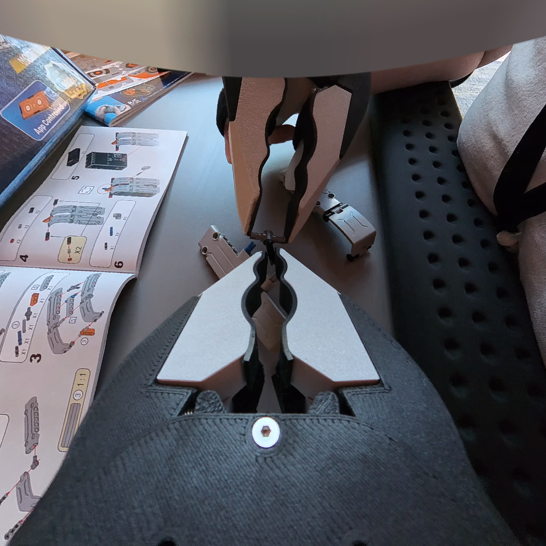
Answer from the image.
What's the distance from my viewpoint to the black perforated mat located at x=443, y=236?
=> 0.186 metres.
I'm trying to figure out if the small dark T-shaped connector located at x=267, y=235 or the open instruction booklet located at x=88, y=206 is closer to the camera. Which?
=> The small dark T-shaped connector.
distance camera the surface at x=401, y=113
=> 0.255 metres.
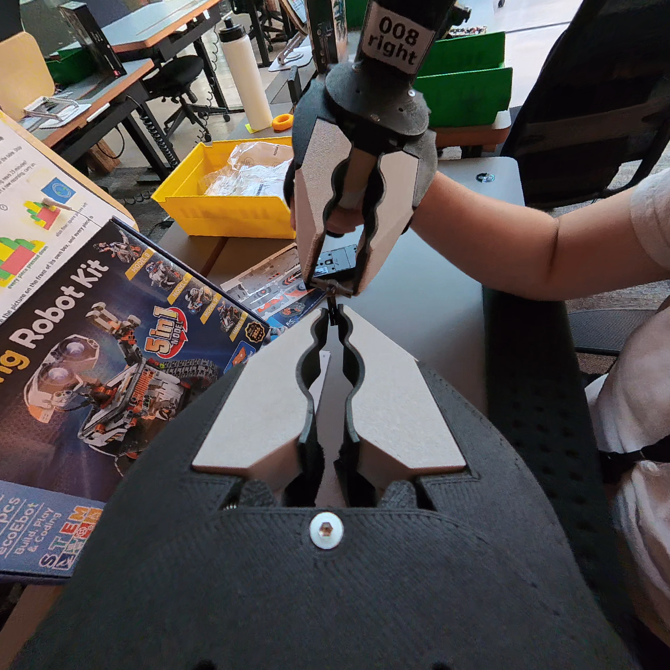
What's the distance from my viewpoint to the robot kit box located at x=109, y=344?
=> 0.291 metres.
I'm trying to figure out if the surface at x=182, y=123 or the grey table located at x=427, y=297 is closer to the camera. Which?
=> The grey table located at x=427, y=297.
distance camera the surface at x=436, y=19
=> 0.155 metres.
